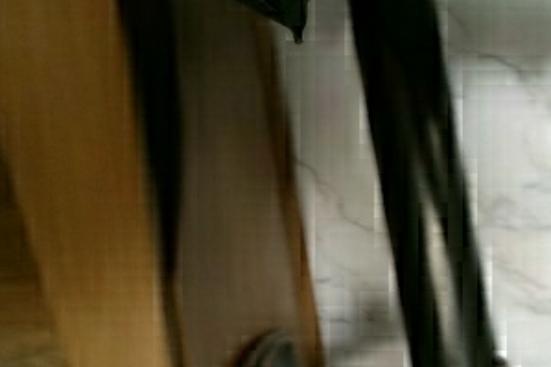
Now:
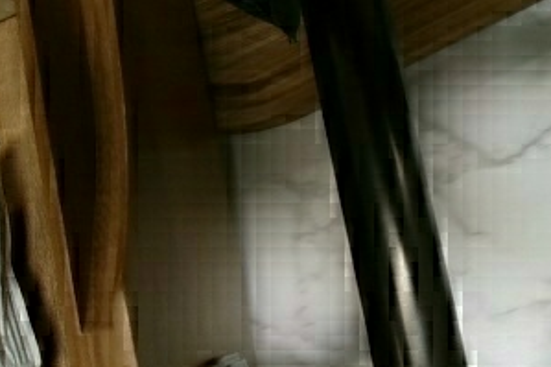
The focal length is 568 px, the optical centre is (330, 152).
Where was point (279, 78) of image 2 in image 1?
out of view
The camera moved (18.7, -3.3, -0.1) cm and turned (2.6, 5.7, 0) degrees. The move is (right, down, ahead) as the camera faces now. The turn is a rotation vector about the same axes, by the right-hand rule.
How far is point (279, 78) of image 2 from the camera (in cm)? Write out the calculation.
In image 1: out of view, so can't triangulate
Estimated depth ≈ 20.6 cm
